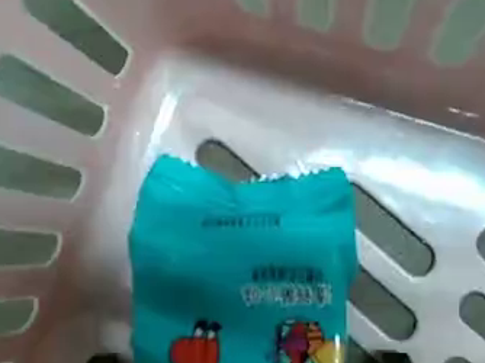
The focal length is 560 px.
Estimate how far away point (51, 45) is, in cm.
11.5
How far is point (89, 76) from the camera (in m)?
0.13
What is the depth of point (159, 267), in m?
0.12
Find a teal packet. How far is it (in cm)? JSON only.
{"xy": [241, 327], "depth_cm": 12.1}
